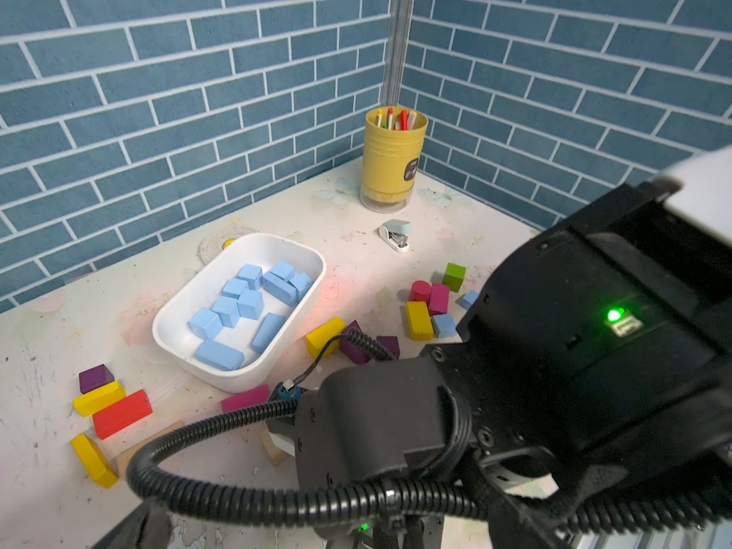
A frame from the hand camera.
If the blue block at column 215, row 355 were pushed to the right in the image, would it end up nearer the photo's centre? yes
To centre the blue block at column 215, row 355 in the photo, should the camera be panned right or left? left
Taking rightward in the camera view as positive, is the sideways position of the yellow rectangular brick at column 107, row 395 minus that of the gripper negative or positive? negative
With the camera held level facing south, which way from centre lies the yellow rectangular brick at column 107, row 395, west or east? east
